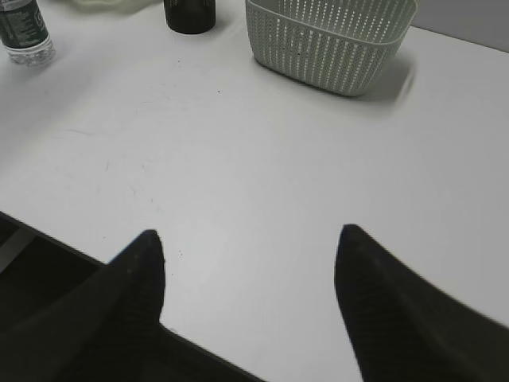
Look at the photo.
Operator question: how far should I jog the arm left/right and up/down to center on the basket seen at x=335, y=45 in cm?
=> 10.4 cm right, then 2.3 cm up
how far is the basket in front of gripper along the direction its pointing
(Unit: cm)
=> 37.9 cm
